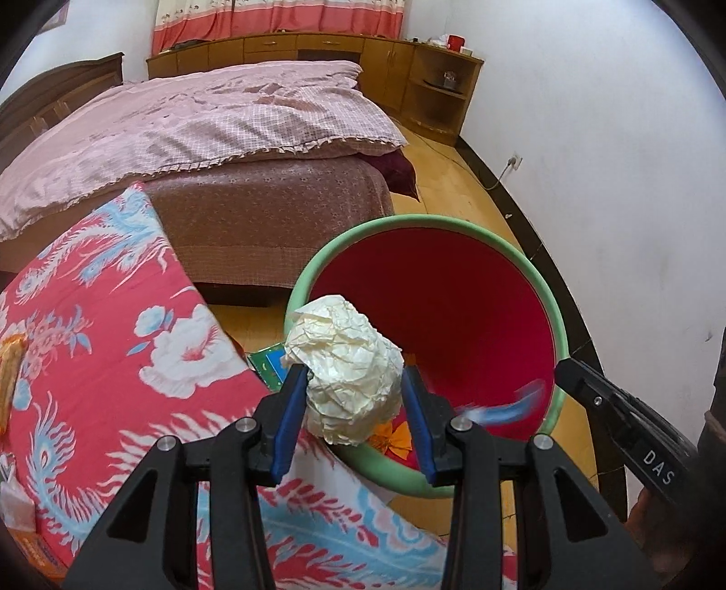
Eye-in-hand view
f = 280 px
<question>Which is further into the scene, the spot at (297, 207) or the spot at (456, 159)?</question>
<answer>The spot at (456, 159)</answer>
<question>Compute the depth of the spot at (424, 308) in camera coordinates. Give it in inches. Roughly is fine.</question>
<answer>13 in</answer>
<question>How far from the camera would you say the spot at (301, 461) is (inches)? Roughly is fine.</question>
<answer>4 in</answer>
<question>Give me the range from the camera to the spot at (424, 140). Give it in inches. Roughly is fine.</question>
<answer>74 in</answer>
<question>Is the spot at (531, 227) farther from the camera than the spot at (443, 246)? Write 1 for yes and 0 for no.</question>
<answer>1</answer>
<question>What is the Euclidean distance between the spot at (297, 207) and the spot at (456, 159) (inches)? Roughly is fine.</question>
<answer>67 in</answer>
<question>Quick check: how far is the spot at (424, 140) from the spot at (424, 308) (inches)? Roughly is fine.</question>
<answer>81 in</answer>
